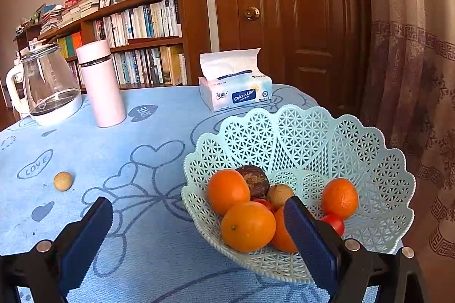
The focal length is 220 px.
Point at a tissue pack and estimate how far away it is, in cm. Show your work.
Location: (233, 80)
Endpoints: (227, 51), (240, 106)
Span in pixels = √((240 − 227)² + (106 − 51)²) = 57 px
Actual span ≈ 10.7 cm
Depth = focal length × actual span ÷ span in pixels = 220 × 10.7 ÷ 57 = 41.3 cm
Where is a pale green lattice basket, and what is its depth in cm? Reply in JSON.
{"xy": [302, 149], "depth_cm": 25.3}
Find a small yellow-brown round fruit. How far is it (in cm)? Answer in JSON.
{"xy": [278, 194], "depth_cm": 18.6}
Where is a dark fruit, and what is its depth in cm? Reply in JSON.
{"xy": [257, 182], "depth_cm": 20.8}
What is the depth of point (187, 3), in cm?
91.3
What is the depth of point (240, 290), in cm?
13.7
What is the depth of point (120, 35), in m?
1.234
